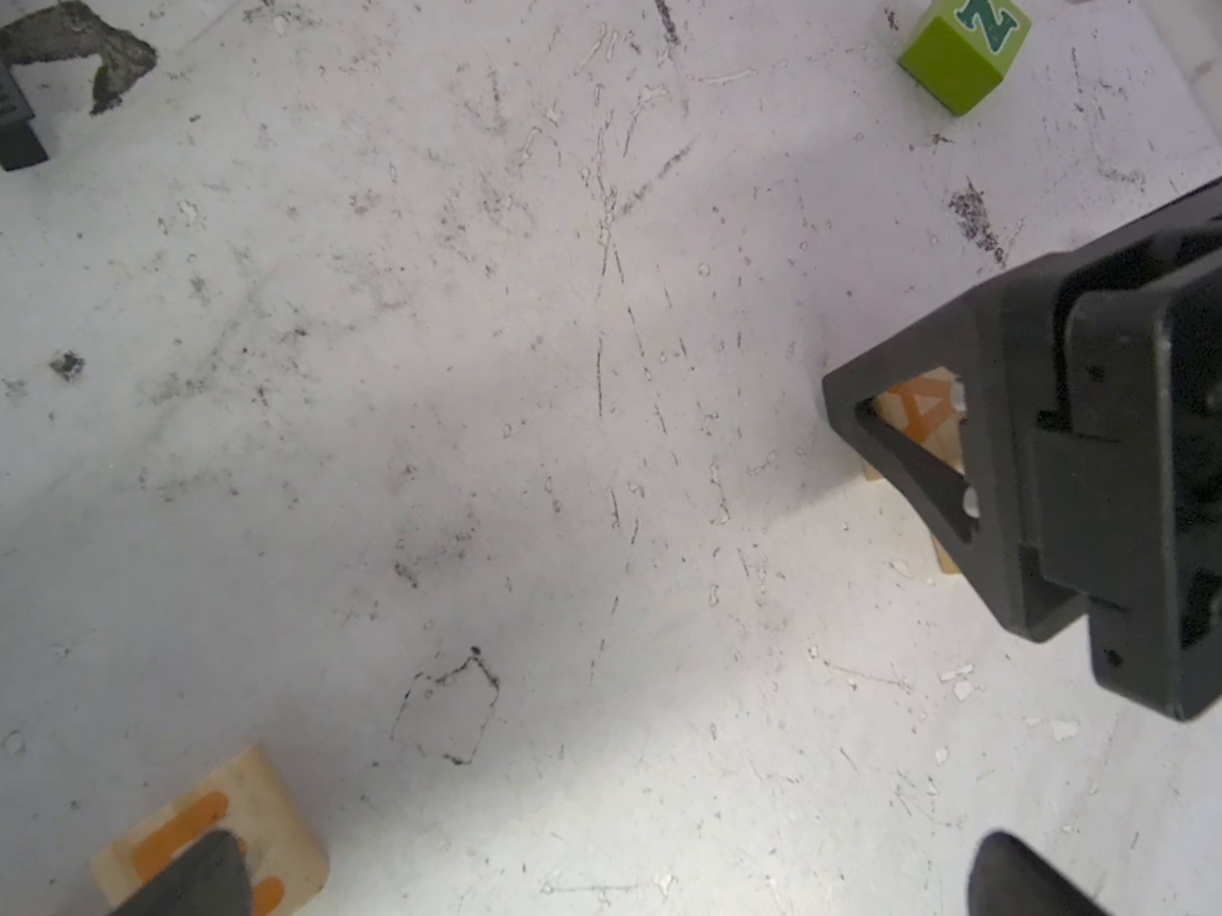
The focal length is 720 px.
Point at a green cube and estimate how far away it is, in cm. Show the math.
Location: (958, 58)
Endpoints: (928, 10), (1004, 74)
Apparent span = √((1004 − 928)² + (74 − 10)²) = 99 px
True span ≈ 3.1 cm
Distance = focal length × true span ÷ apparent span = 720 × 3.1 ÷ 99 = 22.5 cm
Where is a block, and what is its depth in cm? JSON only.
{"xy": [241, 803], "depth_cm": 13.8}
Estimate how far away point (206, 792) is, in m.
0.14
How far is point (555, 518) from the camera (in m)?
0.18
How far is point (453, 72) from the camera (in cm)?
19.6
